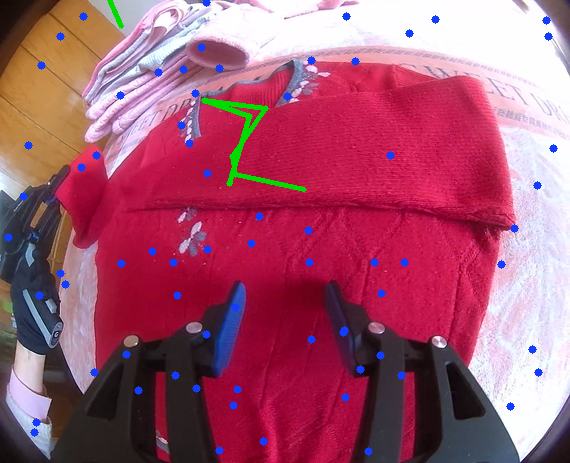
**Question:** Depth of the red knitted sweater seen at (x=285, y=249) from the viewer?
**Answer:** The picture puts the red knitted sweater seen at (x=285, y=249) at a depth of 13.9 cm.

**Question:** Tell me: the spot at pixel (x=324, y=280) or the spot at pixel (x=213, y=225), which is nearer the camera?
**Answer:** Between the spot at pixel (x=324, y=280) and the spot at pixel (x=213, y=225), the one more in the foreground is the spot at pixel (x=324, y=280).

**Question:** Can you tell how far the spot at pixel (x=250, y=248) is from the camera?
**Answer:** Along the camera's viewing axis, the spot at pixel (x=250, y=248) is 14.8 cm out.

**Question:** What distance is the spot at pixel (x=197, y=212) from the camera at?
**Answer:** The spot at pixel (x=197, y=212) sits 18.2 cm from the camera.

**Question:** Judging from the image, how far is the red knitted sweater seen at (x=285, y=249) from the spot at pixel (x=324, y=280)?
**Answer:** The red knitted sweater seen at (x=285, y=249) and the spot at pixel (x=324, y=280) sit about 3.2 cm from each other.

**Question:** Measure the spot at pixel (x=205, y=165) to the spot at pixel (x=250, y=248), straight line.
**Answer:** In the real scene, the spot at pixel (x=205, y=165) and the spot at pixel (x=250, y=248) are separated by 9.9 cm, point to point.

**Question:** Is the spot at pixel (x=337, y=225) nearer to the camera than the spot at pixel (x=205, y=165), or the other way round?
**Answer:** Comparing the spot at pixel (x=205, y=165) with the spot at pixel (x=337, y=225), the nearer to the camera is the spot at pixel (x=337, y=225).

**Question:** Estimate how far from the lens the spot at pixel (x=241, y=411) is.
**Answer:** The estimated depth of the spot at pixel (x=241, y=411) from the camera is 11.3 cm.

